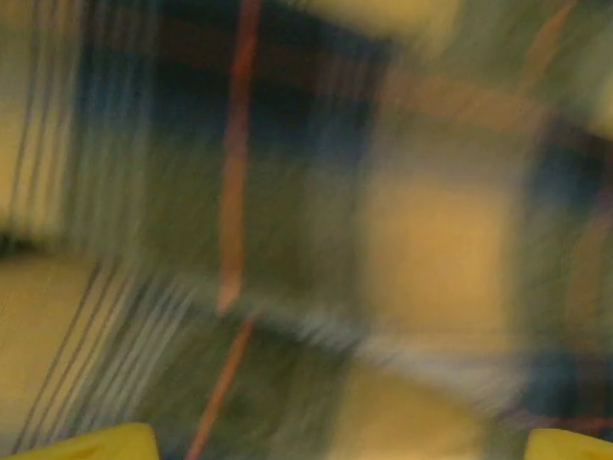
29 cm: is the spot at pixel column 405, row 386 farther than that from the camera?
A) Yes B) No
B) No
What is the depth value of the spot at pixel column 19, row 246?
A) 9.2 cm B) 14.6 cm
B) 14.6 cm
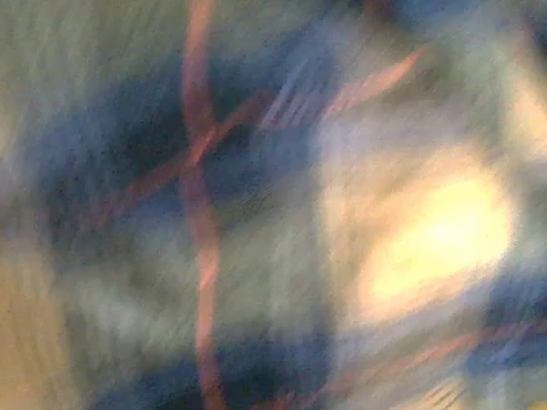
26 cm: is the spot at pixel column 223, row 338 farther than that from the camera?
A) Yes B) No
B) No
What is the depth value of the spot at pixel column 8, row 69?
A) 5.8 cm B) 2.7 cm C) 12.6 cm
C) 12.6 cm
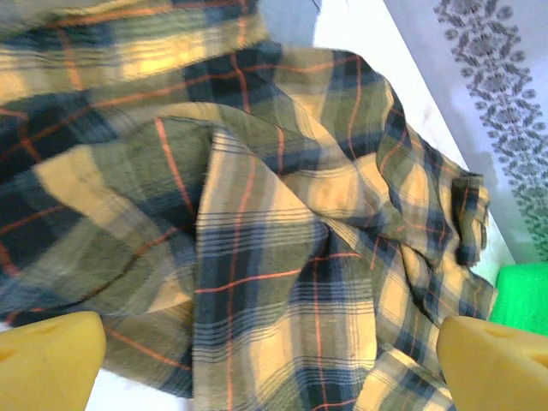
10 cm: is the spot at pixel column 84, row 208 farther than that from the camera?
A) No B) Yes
B) Yes
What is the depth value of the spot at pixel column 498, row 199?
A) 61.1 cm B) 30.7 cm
A) 61.1 cm
